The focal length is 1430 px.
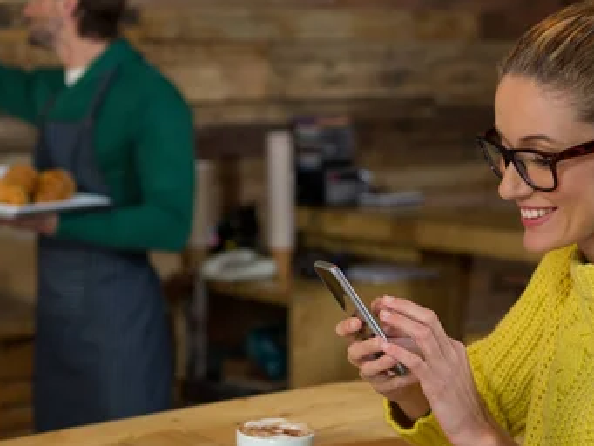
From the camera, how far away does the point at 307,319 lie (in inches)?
168

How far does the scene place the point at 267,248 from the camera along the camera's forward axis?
4929 mm

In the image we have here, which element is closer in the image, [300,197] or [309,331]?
[309,331]

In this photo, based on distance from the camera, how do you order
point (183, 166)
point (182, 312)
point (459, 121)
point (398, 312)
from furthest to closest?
point (459, 121) → point (182, 312) → point (183, 166) → point (398, 312)

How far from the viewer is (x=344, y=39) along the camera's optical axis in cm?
529

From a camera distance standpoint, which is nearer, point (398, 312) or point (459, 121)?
point (398, 312)

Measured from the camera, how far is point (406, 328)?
1836 millimetres

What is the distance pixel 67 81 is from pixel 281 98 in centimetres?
133

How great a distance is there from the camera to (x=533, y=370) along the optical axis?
7.07ft

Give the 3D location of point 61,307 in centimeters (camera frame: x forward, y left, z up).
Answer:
(379, 63, -23)

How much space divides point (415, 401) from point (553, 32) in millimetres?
588

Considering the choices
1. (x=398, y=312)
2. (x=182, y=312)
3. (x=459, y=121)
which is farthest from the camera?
(x=459, y=121)

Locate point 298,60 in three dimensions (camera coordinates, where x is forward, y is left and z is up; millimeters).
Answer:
(5192, -6, 592)

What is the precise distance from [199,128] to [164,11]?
0.42 metres

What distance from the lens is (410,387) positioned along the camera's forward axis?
2112 mm

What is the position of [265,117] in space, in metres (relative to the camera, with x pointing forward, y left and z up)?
(5.12, 0.11, 0.38)

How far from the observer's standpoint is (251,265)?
453 cm

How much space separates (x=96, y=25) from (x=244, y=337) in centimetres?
148

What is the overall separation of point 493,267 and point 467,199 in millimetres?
289

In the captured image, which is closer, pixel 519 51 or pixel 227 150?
pixel 519 51

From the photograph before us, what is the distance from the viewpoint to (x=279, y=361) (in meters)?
4.56

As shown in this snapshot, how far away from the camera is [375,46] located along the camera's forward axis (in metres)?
5.39

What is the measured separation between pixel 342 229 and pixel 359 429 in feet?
8.70
